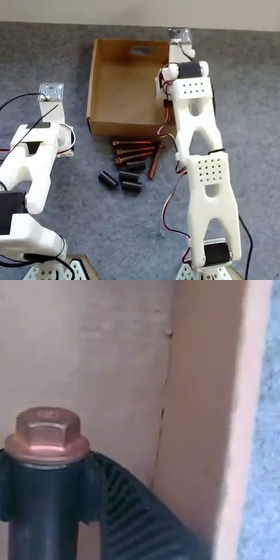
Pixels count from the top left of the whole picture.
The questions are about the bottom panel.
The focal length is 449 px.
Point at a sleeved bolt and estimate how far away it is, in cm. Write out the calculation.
Location: (44, 438)
Endpoints: (47, 407), (47, 462)
Apparent size = 462 − 407 = 55 px
Physical size ≈ 1.5 cm
Distance = focal length × physical size / apparent size = 449 × 1.5 / 55 = 12.2 cm
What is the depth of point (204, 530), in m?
0.099
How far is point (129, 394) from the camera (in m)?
0.154
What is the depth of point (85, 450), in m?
0.118
